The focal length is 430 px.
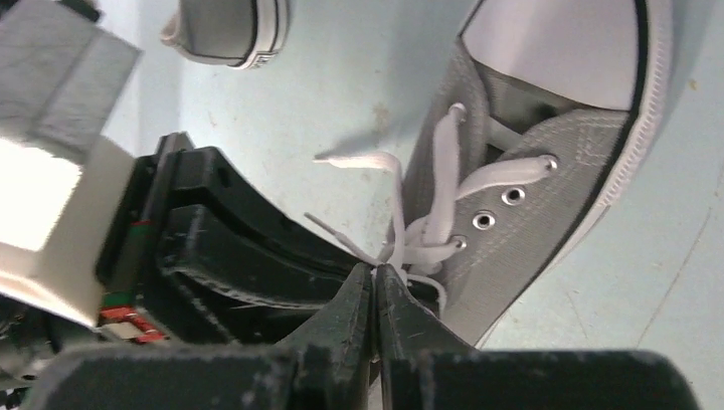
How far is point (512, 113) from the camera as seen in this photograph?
170 mm

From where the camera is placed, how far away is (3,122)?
0.078 metres

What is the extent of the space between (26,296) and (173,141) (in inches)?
2.76

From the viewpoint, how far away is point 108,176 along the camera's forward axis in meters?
0.134

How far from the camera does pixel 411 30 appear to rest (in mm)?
237

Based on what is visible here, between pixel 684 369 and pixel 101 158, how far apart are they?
246 mm

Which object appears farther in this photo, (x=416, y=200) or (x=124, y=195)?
(x=416, y=200)

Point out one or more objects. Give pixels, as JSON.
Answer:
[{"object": "lace", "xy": [437, 179]}]

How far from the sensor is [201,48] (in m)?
0.256

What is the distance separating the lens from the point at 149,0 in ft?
1.256

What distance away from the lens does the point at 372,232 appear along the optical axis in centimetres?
28.2

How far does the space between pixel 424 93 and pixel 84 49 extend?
17.5cm

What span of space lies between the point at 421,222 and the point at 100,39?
13.3cm

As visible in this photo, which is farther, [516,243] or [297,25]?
[297,25]

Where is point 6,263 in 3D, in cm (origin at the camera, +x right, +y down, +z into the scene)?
(-8.1, 1.4, 10.0)

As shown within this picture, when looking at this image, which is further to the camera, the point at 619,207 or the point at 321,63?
the point at 321,63

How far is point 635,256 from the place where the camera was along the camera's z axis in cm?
19.0

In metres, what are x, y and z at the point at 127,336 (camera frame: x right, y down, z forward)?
(-0.066, 0.037, 0.121)
